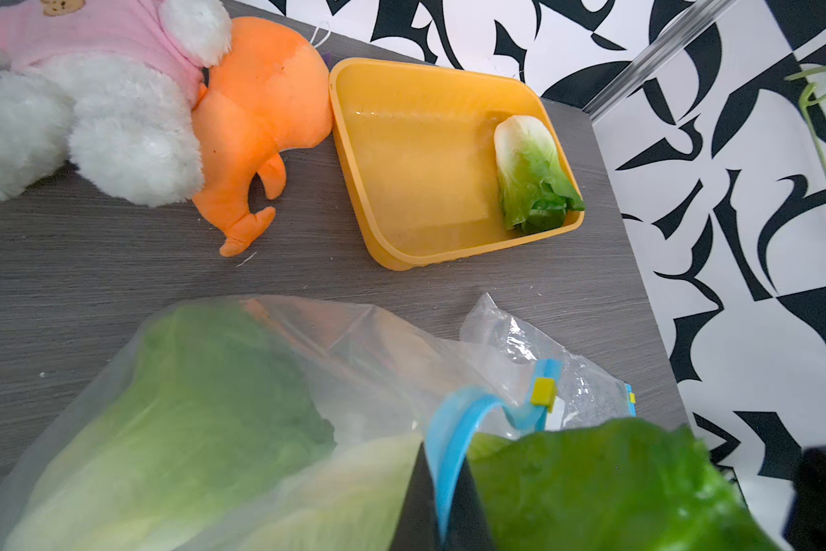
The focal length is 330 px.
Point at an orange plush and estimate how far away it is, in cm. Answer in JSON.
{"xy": [262, 109], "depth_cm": 30.4}
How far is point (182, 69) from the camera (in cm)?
27.8
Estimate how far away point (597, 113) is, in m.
0.75
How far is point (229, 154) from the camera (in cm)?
29.4
